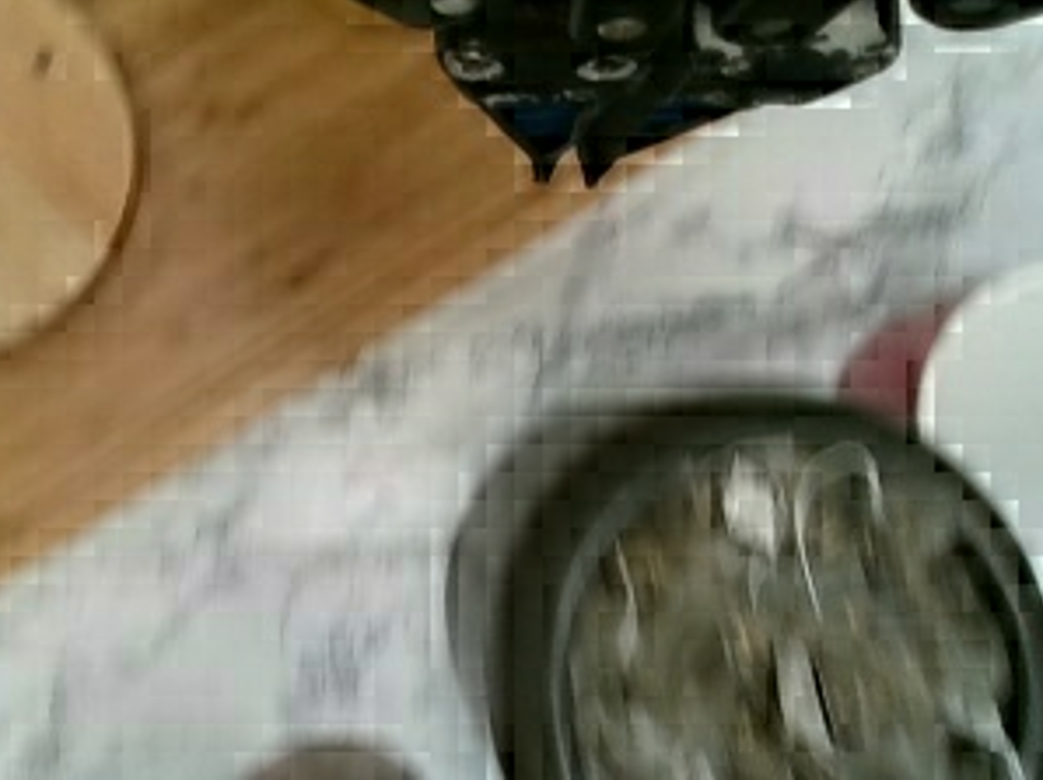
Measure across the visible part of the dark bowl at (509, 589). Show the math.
Physical size: about 14.5 cm
Edges: (502, 587), (1034, 587)
Apparent size = 1034 - 502 = 532 px
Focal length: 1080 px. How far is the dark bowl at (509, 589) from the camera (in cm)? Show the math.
Depth = focal length * physical size / apparent size = 1080 * 14.5 / 532 = 29.4 cm
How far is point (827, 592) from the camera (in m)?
0.28
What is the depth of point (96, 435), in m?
0.42
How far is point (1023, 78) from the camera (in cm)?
45.7
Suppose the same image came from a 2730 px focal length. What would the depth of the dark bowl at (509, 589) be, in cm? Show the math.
Depth = focal length * physical size / apparent size = 2730 * 14.5 / 532 = 74.4 cm
